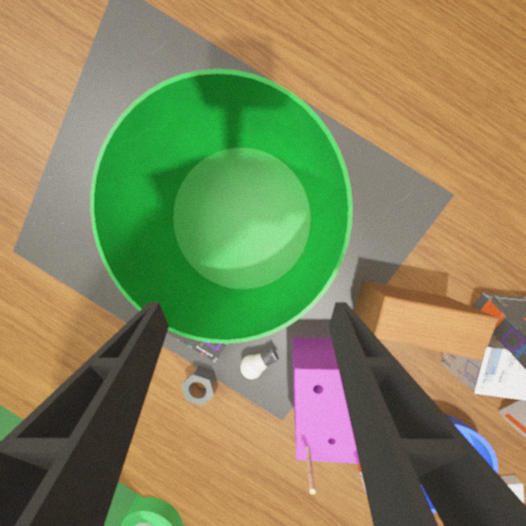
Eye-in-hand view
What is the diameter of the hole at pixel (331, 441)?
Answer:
8 millimeters
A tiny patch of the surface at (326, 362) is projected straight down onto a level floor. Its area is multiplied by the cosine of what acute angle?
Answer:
90 deg
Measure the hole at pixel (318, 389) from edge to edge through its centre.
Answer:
10 millimeters
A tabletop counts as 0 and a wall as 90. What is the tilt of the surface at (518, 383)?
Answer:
0 deg
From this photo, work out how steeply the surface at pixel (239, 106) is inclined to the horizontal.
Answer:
83 deg
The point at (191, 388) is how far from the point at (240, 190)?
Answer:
260 millimeters
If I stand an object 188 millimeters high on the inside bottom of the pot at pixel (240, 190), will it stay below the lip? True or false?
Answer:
false
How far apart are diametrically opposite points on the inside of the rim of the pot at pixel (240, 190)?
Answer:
193 millimeters
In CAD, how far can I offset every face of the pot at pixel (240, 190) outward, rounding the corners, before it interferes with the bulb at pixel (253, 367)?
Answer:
69 millimeters
